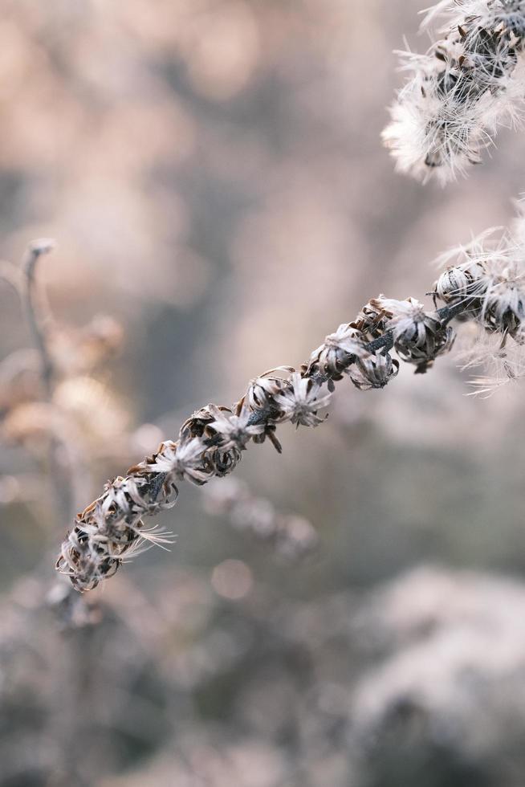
> Is it the slender stem at 37,313 or the dried plant stem at 246,425 that's farther from the camera?
[A] the slender stem
[B] the dried plant stem
[A] the slender stem
> open gripper how much for the dried plant stem at 246,425? Answer in cm.
0.8 cm.
